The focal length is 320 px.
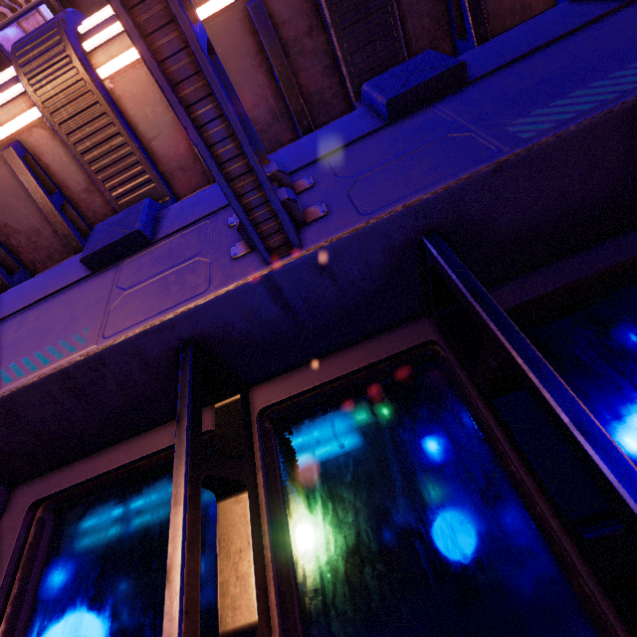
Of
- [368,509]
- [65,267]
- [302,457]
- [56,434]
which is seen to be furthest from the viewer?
[65,267]

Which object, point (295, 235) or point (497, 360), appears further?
point (295, 235)

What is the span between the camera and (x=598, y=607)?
2.95 ft

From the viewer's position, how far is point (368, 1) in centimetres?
189

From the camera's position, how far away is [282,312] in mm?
1438

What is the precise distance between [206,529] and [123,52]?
9.08ft

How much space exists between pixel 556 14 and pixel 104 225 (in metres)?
2.77

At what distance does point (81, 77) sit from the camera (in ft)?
6.33

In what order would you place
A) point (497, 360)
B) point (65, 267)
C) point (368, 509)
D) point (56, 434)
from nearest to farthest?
point (497, 360), point (368, 509), point (56, 434), point (65, 267)

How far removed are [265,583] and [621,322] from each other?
70.6 inches

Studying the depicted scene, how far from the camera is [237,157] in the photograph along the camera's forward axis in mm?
1101

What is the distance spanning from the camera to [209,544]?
147cm

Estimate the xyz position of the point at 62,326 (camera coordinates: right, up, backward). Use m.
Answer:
(-1.33, -0.04, -1.65)

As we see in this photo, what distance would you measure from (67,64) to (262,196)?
1.82 meters

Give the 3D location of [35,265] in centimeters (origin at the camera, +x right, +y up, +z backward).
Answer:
(-226, 43, -254)

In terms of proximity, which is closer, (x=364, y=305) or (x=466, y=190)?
(x=466, y=190)

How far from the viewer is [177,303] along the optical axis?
1408 mm

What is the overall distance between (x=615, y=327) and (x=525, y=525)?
926 millimetres

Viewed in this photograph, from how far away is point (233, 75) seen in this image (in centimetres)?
207

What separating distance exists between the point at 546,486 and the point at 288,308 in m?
1.11

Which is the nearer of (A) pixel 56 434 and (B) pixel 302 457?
(B) pixel 302 457

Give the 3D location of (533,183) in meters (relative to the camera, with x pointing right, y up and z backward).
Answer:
(0.85, 0.53, -1.26)

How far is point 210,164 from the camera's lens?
1081 mm
